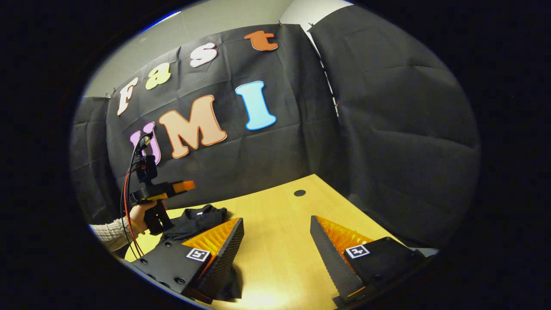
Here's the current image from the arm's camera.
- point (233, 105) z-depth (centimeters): 66.9
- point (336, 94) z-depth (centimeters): 70.3
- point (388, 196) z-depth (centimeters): 62.7
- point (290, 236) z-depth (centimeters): 36.3
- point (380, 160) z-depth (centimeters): 62.9
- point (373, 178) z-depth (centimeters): 72.1
